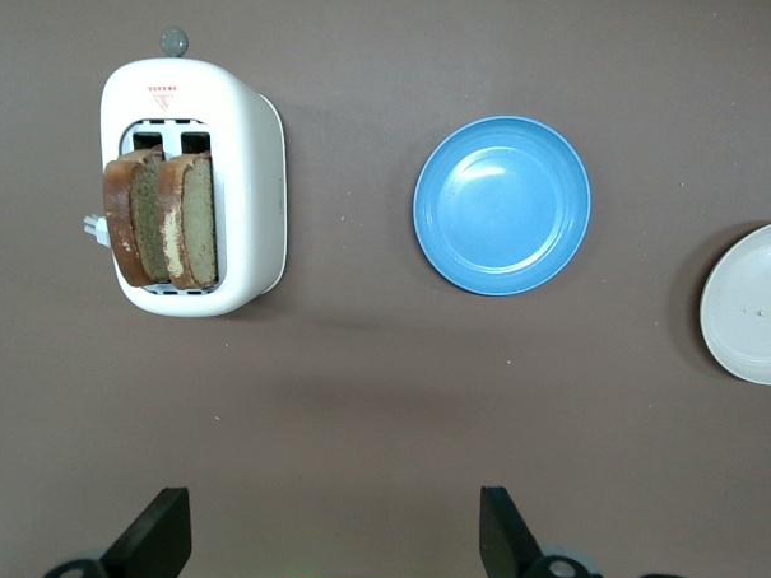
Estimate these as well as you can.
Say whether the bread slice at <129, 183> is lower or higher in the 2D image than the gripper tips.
The bread slice at <129, 183> is higher in the 2D image.
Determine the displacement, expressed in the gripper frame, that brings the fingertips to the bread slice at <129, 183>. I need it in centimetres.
You'd move 16.6 cm left, 13.8 cm up and 21.0 cm forward.
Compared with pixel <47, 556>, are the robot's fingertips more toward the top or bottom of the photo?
The robot's fingertips are closer to the top edge than pixel <47, 556>.
